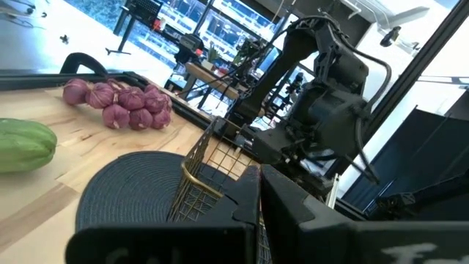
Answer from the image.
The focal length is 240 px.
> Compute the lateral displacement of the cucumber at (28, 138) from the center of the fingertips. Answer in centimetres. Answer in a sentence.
Lining my fingers up with the cucumber at (28, 138) takes a sideways move of 23.9 cm to the left.
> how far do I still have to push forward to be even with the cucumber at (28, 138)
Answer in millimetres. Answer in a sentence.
In the gripper's forward direction, the gap from the tips to the cucumber at (28, 138) measures 142 mm.
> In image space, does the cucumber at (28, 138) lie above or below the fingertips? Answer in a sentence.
The cucumber at (28, 138) appears above the fingertips in the 2D image.
